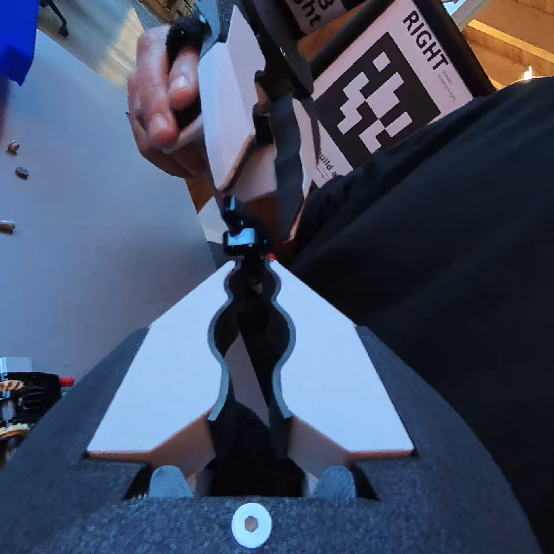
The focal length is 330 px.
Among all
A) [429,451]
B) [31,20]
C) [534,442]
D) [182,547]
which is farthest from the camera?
[31,20]

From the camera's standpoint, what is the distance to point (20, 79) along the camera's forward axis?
0.249 metres

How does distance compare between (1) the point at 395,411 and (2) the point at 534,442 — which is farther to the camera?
(2) the point at 534,442

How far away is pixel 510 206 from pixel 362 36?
0.423 m

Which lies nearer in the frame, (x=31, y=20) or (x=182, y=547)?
(x=182, y=547)

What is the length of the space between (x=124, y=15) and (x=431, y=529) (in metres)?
6.215

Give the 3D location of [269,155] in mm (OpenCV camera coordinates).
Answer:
(-5, -68, 191)

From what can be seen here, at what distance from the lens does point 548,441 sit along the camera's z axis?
200 mm

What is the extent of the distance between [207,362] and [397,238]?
26.3cm

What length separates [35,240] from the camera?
20.0 cm

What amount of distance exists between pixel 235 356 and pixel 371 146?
46.8 cm

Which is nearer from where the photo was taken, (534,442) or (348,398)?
(348,398)

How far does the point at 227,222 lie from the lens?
5.16 inches

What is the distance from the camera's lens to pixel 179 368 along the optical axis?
0.260ft

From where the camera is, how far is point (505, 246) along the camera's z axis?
26.1 cm

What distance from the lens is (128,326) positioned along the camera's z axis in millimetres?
212

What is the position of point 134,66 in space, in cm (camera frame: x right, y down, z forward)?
(-151.7, -219.4, 349.1)

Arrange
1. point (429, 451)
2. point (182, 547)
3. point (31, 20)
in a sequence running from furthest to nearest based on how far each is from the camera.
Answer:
1. point (31, 20)
2. point (429, 451)
3. point (182, 547)

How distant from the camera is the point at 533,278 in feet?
0.797

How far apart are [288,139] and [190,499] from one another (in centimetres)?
17.5

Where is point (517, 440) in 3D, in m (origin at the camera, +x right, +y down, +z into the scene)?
(0.149, 0.103, 0.207)

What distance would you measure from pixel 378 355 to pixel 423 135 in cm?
36.3

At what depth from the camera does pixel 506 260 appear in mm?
256
